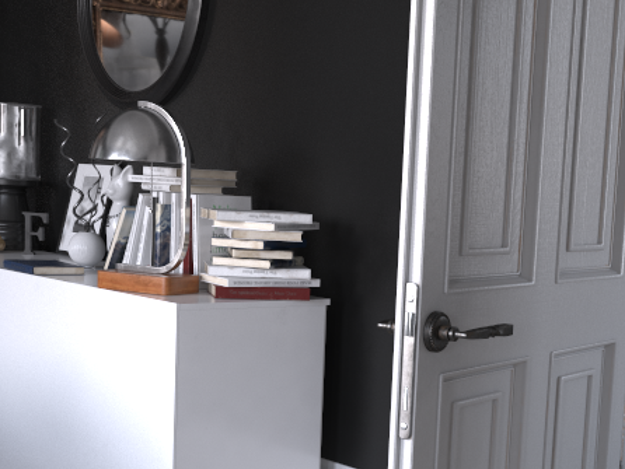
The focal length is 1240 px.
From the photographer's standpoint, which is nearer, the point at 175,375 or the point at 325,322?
the point at 175,375

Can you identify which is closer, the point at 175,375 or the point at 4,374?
the point at 175,375

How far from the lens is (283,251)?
392cm

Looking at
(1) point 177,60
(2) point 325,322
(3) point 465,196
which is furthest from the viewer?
(1) point 177,60

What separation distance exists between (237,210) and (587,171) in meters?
1.37

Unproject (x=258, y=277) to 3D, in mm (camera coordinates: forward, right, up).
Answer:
(3928, -167, -138)

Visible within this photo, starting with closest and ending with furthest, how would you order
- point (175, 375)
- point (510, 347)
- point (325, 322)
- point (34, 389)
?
point (510, 347), point (175, 375), point (325, 322), point (34, 389)

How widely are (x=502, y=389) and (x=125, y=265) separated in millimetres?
1738

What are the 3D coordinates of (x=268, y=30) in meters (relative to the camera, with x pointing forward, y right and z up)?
(4.42, -0.15, 0.70)

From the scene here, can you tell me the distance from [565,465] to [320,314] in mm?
1234

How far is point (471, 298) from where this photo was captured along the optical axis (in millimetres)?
2476

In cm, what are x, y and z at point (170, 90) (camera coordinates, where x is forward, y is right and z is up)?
(486, -53, 54)

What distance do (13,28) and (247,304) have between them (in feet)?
8.85

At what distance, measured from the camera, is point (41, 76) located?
18.9 ft

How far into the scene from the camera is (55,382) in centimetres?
426

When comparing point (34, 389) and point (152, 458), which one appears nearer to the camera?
point (152, 458)

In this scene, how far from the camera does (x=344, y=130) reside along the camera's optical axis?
4.09 meters

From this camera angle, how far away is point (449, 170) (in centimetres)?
237

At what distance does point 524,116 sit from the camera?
265 cm

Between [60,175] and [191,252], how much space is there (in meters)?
1.65

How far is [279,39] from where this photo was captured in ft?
14.3

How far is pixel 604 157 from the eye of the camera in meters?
3.00

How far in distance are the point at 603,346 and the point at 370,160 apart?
1183mm
